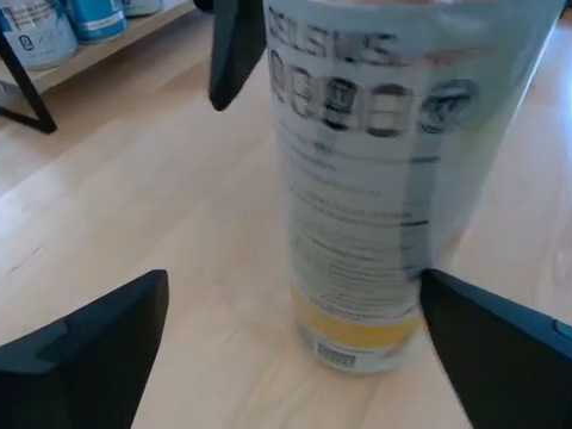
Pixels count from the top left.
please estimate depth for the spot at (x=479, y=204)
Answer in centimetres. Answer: The depth is 23.5 cm.
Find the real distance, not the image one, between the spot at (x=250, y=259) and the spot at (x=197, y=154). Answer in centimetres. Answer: Somewhere around 11.0 cm.
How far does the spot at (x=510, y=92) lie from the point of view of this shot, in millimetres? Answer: Roughly 80 mm.
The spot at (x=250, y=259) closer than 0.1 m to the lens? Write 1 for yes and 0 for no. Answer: 0
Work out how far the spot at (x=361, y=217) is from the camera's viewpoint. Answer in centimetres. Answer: Its depth is about 9.9 cm.
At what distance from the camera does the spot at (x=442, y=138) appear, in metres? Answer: I'd say 0.082 m.
